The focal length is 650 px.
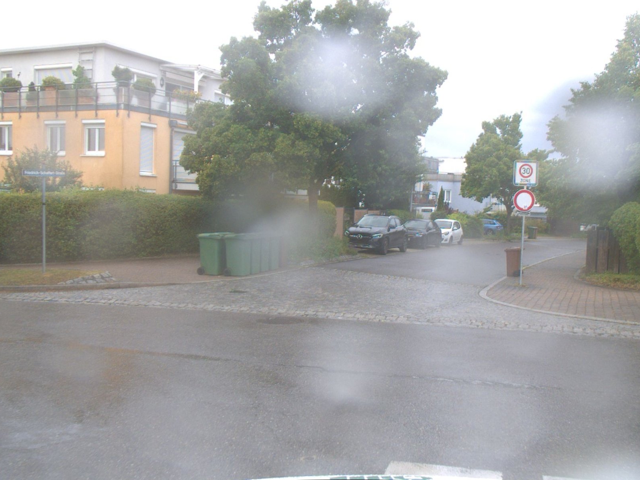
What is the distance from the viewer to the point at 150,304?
490 inches

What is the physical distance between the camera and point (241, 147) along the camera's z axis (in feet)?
62.4

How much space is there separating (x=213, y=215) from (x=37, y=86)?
15286 millimetres

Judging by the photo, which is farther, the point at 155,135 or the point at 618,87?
the point at 155,135

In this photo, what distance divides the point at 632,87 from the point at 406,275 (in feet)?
31.2

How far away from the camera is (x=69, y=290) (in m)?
14.4

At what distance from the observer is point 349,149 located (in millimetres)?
22260

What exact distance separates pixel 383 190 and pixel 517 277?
19.0m

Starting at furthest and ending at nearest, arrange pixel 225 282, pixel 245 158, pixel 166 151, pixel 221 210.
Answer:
pixel 166 151, pixel 221 210, pixel 245 158, pixel 225 282

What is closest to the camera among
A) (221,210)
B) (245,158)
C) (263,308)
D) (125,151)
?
(263,308)

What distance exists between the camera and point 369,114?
21190 millimetres

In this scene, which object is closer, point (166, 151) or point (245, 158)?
point (245, 158)

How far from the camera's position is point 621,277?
61.4 ft

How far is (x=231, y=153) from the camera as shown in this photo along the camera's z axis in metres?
20.2

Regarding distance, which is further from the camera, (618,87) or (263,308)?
(618,87)

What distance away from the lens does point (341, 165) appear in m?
22.2

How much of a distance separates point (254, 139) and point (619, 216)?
11.4 meters

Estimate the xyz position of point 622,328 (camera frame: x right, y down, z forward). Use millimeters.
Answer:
(4847, 1350, 10178)

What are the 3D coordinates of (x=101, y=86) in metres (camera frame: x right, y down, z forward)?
(-9.99, -6.69, 30.00)

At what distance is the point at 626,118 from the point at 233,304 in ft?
63.6

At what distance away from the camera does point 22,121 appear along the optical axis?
2989 cm

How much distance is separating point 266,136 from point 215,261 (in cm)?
451

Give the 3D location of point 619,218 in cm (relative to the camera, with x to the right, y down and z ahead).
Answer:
(917, -62, 1940)
